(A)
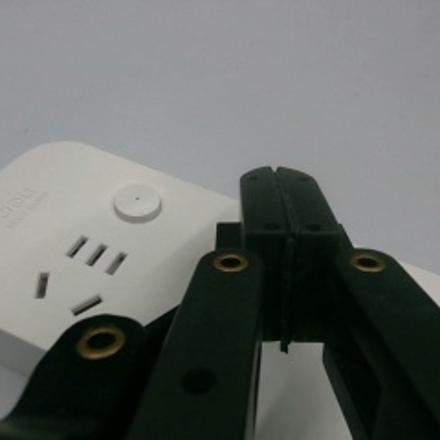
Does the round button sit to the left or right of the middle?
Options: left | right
left
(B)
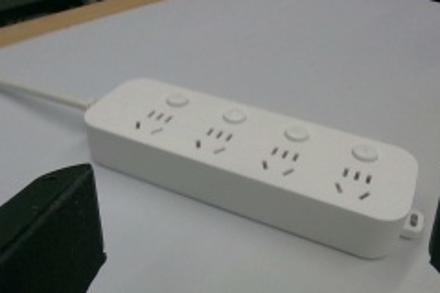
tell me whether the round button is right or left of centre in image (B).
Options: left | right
right
